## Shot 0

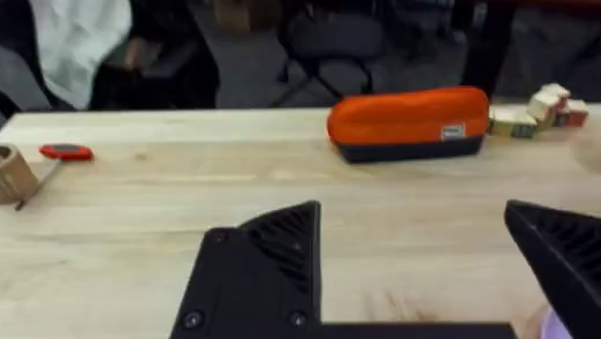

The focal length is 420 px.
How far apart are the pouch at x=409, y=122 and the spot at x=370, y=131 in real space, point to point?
About 5.5 centimetres.
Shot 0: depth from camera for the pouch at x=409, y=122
About 57.7 centimetres.
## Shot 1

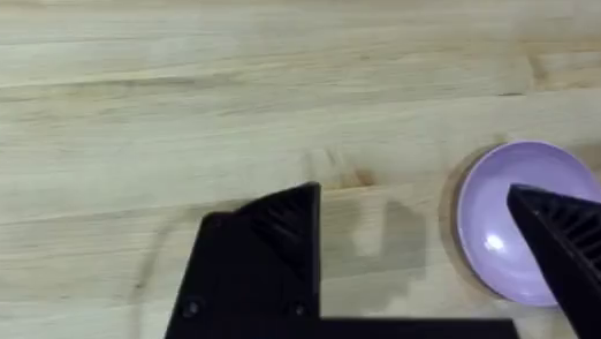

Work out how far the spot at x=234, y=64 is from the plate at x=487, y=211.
About 32.3 centimetres.
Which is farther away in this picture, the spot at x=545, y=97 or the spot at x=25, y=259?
The spot at x=545, y=97.
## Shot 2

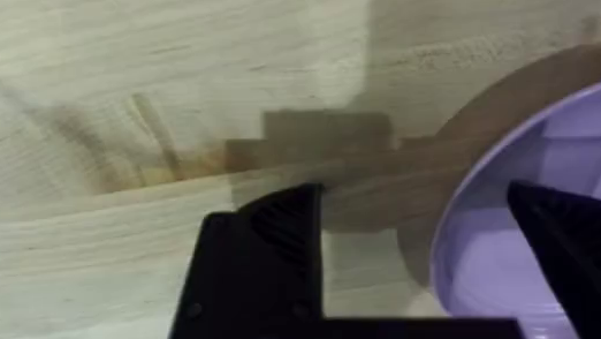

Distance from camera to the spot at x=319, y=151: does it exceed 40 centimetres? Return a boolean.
False
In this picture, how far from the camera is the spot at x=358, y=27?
About 16.6 centimetres.
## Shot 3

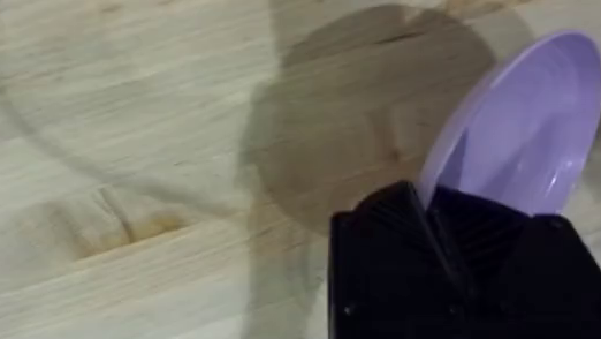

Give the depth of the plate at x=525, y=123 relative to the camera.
About 22.0 centimetres.
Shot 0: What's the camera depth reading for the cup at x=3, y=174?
About 50.9 centimetres.
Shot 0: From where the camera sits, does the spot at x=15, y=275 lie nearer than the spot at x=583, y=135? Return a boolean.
True
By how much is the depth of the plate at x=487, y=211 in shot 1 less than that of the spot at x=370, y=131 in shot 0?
12.4 centimetres.
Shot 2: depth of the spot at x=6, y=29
About 16.7 centimetres.
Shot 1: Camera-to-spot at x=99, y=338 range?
About 40.9 centimetres.
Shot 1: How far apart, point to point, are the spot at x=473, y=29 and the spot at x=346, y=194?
About 25.2 centimetres.
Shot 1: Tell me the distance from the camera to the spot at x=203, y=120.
About 45.1 centimetres.
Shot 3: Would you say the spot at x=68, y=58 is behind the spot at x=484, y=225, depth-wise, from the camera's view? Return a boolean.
True
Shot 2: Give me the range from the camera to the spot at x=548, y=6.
About 16.2 centimetres.
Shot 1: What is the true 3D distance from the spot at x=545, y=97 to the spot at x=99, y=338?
About 54.7 centimetres.
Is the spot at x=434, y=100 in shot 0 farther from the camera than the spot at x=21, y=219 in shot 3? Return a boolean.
True
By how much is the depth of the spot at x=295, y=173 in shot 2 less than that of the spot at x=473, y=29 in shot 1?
29.0 centimetres.
